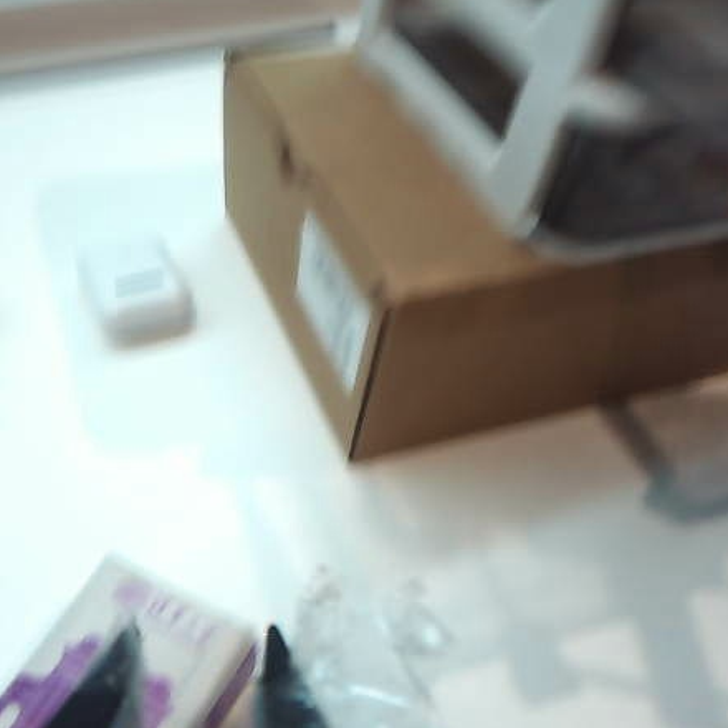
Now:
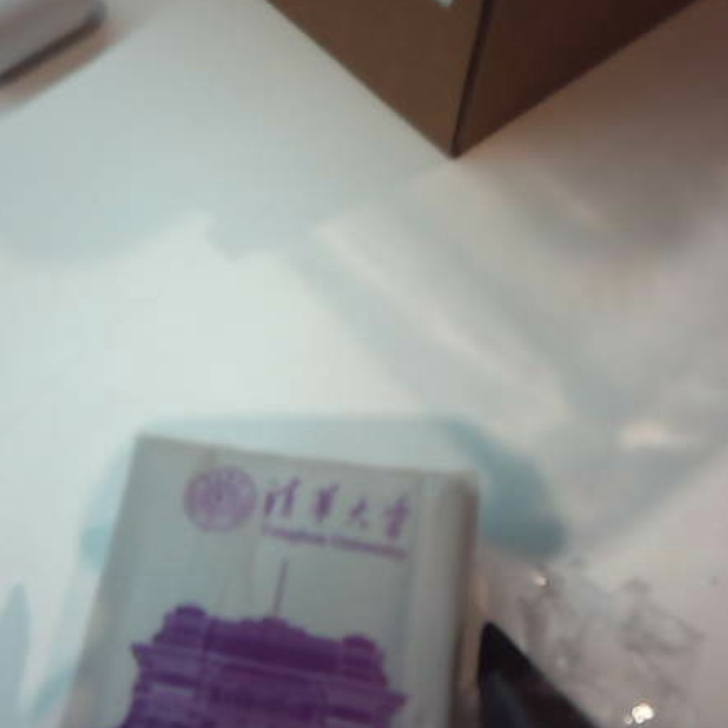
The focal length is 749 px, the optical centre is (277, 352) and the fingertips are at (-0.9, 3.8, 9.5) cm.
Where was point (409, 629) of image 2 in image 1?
[190, 681]
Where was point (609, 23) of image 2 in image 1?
[458, 417]
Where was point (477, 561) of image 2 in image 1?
[242, 676]
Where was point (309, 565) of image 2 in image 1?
[155, 641]
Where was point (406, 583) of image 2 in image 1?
[198, 663]
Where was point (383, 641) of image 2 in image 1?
[176, 681]
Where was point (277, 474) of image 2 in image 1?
[161, 593]
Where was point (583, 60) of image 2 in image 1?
[441, 432]
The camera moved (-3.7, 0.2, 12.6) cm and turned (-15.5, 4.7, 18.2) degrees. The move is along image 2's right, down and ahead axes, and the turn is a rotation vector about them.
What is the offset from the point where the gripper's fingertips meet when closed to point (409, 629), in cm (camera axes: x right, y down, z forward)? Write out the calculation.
Same point in image 1: (190, 681)
Lens distortion: small
Corrected for the turn = (190, 681) rotated by (15.5, -4.7, -18.2) degrees = (207, 483)
Shift in x = 207 - 409 = -202 px
Pixels from centre = 207 - 277 = -70 px
Depth = (focal length * move right - pixels from centre * move ahead) / shift = (749 * (-3.7) - (-70) * 12.6) / (-202) = (-2771.3 - (-882)) / (-202) = -1889.3 / (-202) = 9.4 cm
Right of the camera = (x - centre x) * depth / focal length = (409 - 277) * 9.4 / 749 = 1.7 cm
Down from the camera = (y - centre y) * depth / focal length = (629 - 352) * 9.4 / 749 = 3.5 cm
From the fingertips = (right, down, depth) - fingertips = (1.7, 3.5, 9.4) - (-0.9, 3.8, 9.5) = (2.6, -0.3, -0.1) cm
Is that point where the fingertips would close? maybe
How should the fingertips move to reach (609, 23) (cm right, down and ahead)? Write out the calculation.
Same point in image 1: (458, 417)
Lens distortion: small
Corrected for the turn = (458, 417) rotated by (15.5, -4.7, -18.2) degrees = (377, 166)
Shift in x = 377 - 609 = -232 px
Pixels from centre = 377 - 277 = 100 px
Depth = (focal length * move right - pixels from centre * move ahead) / shift = (749 * (-3.7) - 100 * 12.6) / (-232) = (-2771.3 - 1260) / (-232) = -4031.3 / (-232) = 17.4 cm
Right of the camera = (x - centre x) * depth / focal length = (609 - 277) * 17.4 / 749 = 7.7 cm
Down from the camera = (y - centre y) * depth / focal length = (23 - 352) * 17.4 / 749 = -7.6 cm
From the fingertips = (right, down, depth) - fingertips = (7.7, -7.6, 17.4) - (-0.9, 3.8, 9.5) = (8.6, -11.4, 7.9) cm
Is that point where the fingertips would close? no
